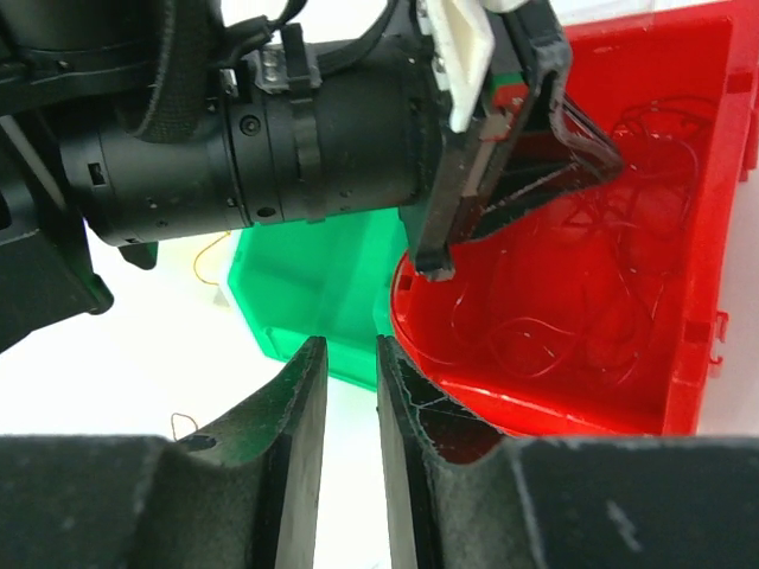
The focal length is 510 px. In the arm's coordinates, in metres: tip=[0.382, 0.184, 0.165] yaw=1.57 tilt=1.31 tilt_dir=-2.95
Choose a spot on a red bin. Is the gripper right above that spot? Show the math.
Red bin: at (568, 331)
Where the gripper would land: (487, 391)
Gap right in the picture ~ 0.029 m
Gap up in the picture ~ 0.033 m
Picture right, in the arm's axes = (cos(yaw), sin(yaw)) = (cos(1.57), sin(1.57)) = (0.001, 1.000)
Picture up, in the arm's axes = (-sin(yaw), cos(yaw)) = (-1.000, 0.001)
Move = gap right * picture right + gap up * picture up = 0.029 * (0.001, 1.000) + 0.033 * (-1.000, 0.001) = (-0.033, 0.029) m
Goal = tip + move = (0.382, 0.184) + (-0.033, 0.029) = (0.349, 0.213) m
Length of the move = sqrt((-0.033)**2 + 0.029**2) = 0.044 m
Lined up (within 0.02 m)? 0.044 >= 0.02, so no
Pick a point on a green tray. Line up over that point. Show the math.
Green tray: at (310, 275)
Where the gripper would land: (487, 391)
Gap right in the picture ~ -0.125 m
Gap up in the picture ~ 0.092 m
Picture right, in the arm's axes = (cos(yaw), sin(yaw)) = (cos(1.57), sin(1.57)) = (0.001, 1.000)
Picture up, in the arm's axes = (-sin(yaw), cos(yaw)) = (-1.000, 0.001)
Move = gap right * picture right + gap up * picture up = -0.125 * (0.001, 1.000) + 0.092 * (-1.000, 0.001) = (-0.092, -0.125) m
Goal = tip + move = (0.382, 0.184) + (-0.092, -0.125) = (0.290, 0.059) m
Length of the move = sqrt((-0.092)**2 + (-0.125)**2) = 0.155 m
Lined up before moving (within 0.02 m)? 0.155 >= 0.02, so no
